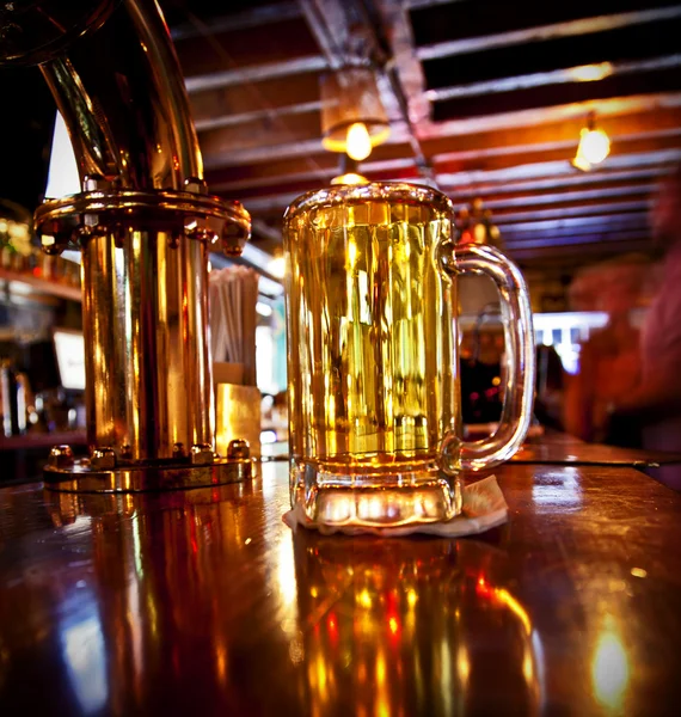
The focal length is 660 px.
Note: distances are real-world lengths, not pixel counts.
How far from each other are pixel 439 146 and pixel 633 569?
4968 millimetres

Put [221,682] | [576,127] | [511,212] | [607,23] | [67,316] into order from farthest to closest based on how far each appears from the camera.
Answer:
[511,212]
[67,316]
[576,127]
[607,23]
[221,682]

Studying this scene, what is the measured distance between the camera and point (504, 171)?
5.54 metres

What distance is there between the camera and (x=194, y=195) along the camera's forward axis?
2.56 ft

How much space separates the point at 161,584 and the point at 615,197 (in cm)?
698

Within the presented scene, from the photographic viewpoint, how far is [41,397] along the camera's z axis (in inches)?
186

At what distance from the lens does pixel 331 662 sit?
8.9 inches

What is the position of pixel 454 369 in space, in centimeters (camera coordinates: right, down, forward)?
(10, 1, 55)

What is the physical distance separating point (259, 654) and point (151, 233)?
2.12ft

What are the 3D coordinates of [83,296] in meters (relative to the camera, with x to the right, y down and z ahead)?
(-0.32, -0.08, 0.81)

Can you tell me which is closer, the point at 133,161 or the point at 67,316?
the point at 133,161

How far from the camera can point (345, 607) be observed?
29cm

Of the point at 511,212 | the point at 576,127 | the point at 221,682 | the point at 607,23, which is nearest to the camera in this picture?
the point at 221,682

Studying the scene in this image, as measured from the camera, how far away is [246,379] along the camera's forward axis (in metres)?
1.04

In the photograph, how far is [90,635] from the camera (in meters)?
0.26

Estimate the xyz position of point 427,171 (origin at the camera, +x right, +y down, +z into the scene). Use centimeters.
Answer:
(70, -152, 536)

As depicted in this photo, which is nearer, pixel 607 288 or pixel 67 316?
pixel 607 288

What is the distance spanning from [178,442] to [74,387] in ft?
14.9

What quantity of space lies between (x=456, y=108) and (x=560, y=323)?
6062mm

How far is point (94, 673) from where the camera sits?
0.22m

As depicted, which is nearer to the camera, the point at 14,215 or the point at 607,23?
the point at 607,23

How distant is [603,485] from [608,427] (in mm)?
2577

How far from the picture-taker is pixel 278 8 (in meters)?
3.15
